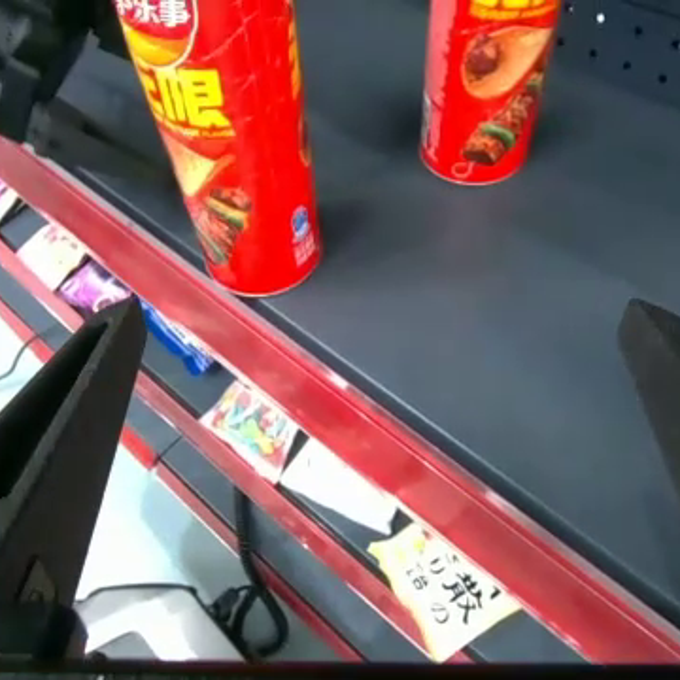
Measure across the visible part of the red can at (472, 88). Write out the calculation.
Actual span ≈ 5.9 cm
Edge pixels: (426, 85), (539, 94)
Span in the image = √((539 - 426)² + (94 - 85)²) = 113 px
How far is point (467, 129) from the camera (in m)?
0.338
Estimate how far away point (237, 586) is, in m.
1.136
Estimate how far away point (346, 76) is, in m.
0.448
